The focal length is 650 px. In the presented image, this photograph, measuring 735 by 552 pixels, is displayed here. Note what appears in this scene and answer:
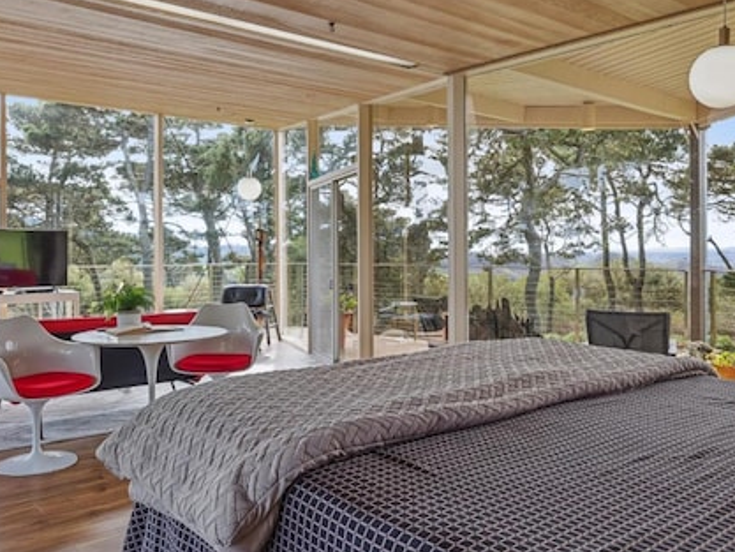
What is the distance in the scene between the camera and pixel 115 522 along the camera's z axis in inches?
116

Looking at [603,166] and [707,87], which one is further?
[603,166]

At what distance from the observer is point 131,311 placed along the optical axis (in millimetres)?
4079

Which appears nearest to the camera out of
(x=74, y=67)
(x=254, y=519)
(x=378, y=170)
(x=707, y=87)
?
(x=254, y=519)

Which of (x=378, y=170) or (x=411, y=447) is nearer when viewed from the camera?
(x=411, y=447)

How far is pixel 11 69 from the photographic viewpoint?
18.9 feet

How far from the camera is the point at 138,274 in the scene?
25.6ft

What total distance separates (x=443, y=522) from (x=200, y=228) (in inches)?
297

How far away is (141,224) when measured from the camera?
25.7 ft

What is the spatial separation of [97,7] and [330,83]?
246 centimetres

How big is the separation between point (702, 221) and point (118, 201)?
20.1ft

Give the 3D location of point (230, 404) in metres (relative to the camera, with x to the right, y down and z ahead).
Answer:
(-0.40, 0.38, 1.92)

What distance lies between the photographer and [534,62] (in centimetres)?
520

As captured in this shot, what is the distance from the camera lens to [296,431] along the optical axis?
1.56m

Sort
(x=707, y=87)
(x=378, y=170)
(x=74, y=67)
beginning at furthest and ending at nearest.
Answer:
1. (x=378, y=170)
2. (x=74, y=67)
3. (x=707, y=87)

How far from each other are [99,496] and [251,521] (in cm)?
225

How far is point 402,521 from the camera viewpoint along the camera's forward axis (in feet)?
3.96

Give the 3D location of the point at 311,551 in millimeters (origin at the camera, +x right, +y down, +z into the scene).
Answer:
(-115, 556, 1330)

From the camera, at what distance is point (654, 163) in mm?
4794

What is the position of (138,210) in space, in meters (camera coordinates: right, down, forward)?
(-2.75, -0.78, 7.80)

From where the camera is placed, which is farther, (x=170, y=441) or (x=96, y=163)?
(x=96, y=163)

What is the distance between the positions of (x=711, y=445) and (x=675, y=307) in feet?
11.0

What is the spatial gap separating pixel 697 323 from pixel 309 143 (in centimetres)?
502
